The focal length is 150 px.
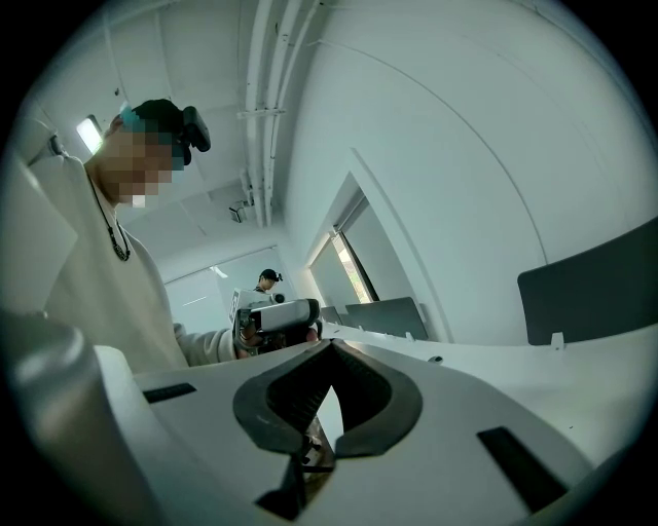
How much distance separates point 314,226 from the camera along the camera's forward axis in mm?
1582

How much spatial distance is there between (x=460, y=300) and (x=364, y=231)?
34.41 inches

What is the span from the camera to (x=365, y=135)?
2.229 ft

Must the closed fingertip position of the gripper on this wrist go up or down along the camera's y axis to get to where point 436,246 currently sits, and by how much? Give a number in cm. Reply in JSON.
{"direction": "up", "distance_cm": 12.1}

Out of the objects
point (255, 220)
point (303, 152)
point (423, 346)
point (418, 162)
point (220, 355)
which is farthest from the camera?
point (255, 220)

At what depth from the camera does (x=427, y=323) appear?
2.225 feet

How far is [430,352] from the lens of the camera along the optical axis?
0.551m

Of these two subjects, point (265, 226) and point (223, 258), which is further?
point (265, 226)

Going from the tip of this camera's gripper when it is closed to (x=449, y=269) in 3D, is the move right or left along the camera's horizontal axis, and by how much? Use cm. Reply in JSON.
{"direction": "right", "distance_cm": 49.2}

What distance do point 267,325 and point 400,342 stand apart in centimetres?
84.0

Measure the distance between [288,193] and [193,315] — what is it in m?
2.412

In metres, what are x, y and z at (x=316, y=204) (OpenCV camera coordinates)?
(-0.147, -0.540, 1.405)

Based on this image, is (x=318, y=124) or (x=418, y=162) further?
(x=318, y=124)

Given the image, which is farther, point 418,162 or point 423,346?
point 423,346

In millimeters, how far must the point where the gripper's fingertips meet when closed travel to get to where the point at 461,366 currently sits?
607

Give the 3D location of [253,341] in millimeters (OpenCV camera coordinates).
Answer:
(-119, 121, 206)

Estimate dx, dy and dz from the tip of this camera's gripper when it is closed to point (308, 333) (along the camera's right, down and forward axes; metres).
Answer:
(-0.023, 0.042, 0.088)

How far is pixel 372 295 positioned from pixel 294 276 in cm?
157.6

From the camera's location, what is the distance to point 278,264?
2610 millimetres

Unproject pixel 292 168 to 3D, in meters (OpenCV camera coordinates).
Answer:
(-0.490, -1.168, 1.738)

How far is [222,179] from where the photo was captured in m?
2.032

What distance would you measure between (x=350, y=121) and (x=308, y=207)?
37.17 inches

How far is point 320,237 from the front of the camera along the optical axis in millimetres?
1703

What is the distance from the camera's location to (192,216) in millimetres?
2183

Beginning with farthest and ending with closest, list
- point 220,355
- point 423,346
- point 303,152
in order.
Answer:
point 303,152
point 423,346
point 220,355

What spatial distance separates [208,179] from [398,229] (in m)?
2.810

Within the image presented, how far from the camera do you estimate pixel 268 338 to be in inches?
8.65
